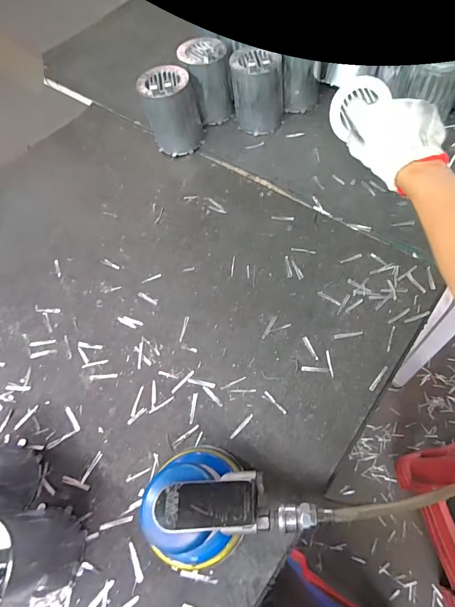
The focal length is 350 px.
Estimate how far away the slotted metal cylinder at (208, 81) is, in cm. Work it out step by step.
Endpoints: (194, 37), (226, 121)
Real size ~ 16.8 cm
Size in pixels = sqrt((226 - 194)**2 + (121 - 37)**2) = 90 px
Depth = focal length * real size / size in pixels = 350 * 16.8 / 90 = 65.3 cm
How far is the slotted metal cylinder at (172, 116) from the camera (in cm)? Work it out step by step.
Endpoints: (156, 66), (185, 155)
Real size ~ 17.0 cm
Size in pixels = sqrt((185 - 156)**2 + (155 - 66)**2) = 94 px
Depth = focal length * real size / size in pixels = 350 * 17.0 / 94 = 63.3 cm
